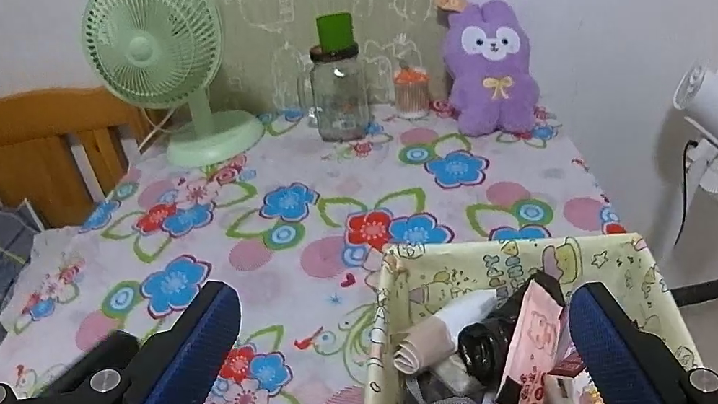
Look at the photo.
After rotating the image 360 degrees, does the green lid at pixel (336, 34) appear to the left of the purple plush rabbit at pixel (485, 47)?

yes

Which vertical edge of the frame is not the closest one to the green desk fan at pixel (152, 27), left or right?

right

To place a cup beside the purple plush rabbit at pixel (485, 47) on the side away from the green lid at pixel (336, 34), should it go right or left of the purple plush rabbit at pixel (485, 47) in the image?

right

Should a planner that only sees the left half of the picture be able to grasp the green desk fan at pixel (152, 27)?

yes

